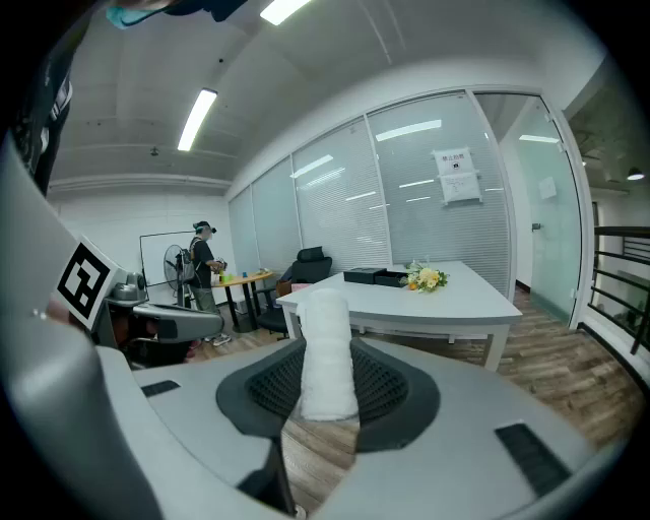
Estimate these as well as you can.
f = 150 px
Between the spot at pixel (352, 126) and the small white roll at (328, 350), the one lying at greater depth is the spot at pixel (352, 126).
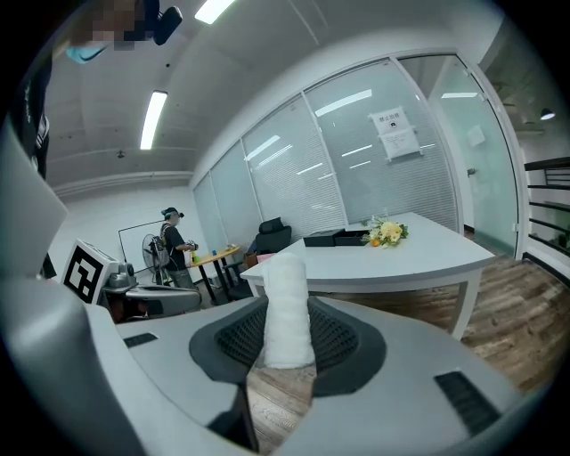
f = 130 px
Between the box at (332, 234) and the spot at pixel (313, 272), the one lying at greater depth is the box at (332, 234).
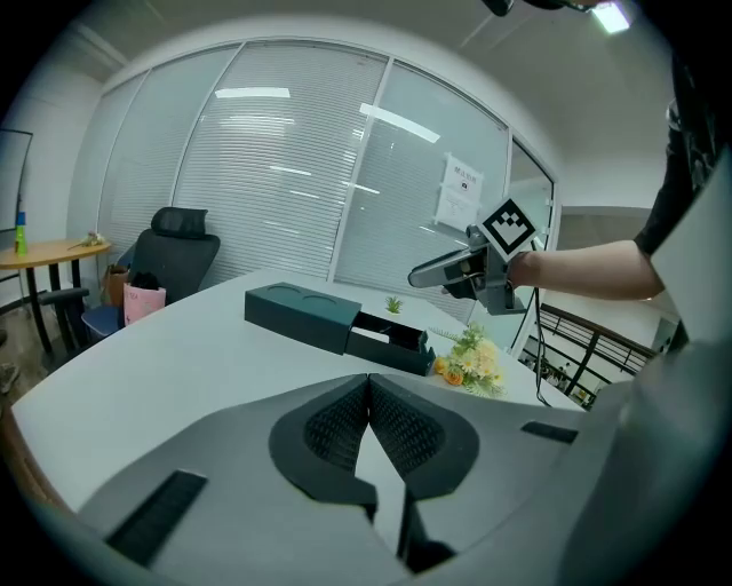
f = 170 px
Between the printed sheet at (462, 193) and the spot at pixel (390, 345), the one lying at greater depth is the printed sheet at (462, 193).
